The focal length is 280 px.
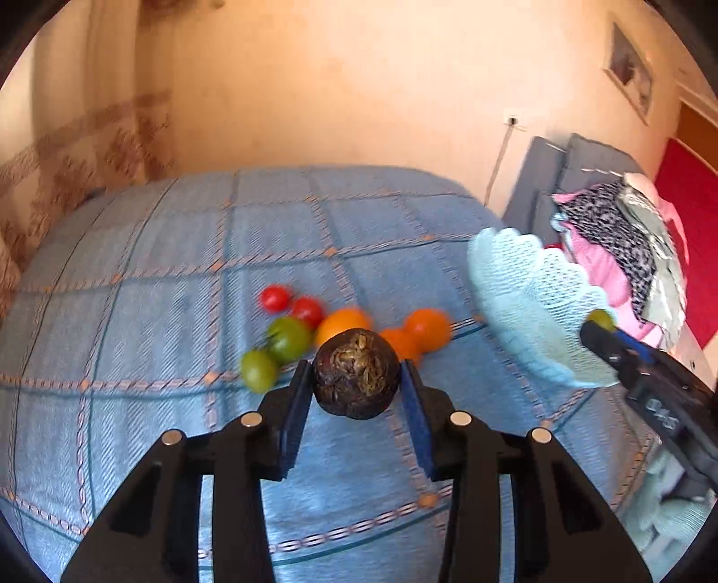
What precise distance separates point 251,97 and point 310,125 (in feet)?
0.865

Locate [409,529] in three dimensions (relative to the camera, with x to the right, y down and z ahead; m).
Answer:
(0.035, 0.153, 0.131)

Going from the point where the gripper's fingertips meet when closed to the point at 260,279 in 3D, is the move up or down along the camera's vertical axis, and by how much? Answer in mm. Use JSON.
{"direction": "up", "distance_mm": 53}

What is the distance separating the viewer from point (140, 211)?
31.6 centimetres

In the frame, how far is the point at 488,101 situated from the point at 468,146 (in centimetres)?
26.8

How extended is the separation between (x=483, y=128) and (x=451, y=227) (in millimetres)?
1084

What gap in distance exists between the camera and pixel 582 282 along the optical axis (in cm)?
27.4

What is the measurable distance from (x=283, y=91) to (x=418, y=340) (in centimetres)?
102.4

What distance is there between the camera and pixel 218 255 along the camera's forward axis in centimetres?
28.1

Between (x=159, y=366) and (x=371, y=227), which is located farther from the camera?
(x=371, y=227)

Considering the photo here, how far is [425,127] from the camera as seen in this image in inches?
39.84

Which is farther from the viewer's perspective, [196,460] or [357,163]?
[357,163]

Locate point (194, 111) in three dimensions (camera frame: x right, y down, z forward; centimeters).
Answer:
(-60.3, -69.4, 72.6)

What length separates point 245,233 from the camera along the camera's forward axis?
0.313 metres

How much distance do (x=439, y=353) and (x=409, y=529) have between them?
15.2 centimetres

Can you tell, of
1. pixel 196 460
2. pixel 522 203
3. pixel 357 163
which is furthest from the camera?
pixel 522 203

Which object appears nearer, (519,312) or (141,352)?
(141,352)

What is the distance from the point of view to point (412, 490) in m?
0.153

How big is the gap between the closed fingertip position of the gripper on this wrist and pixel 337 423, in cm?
7.8

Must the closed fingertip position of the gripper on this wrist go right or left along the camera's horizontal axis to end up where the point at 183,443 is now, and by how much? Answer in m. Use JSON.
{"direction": "left", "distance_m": 0.051}

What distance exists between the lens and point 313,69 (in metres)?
0.749

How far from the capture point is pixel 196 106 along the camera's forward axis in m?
0.713

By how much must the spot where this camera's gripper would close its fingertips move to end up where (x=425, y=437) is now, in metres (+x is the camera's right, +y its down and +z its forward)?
(0.022, 0.008, -0.056)

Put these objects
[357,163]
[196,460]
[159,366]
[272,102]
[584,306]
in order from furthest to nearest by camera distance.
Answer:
[357,163], [272,102], [584,306], [159,366], [196,460]

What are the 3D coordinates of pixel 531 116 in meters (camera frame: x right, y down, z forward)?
(0.936, -0.957, 1.006)

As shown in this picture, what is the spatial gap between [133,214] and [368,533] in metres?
0.482

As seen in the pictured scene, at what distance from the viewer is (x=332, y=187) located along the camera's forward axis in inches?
17.02
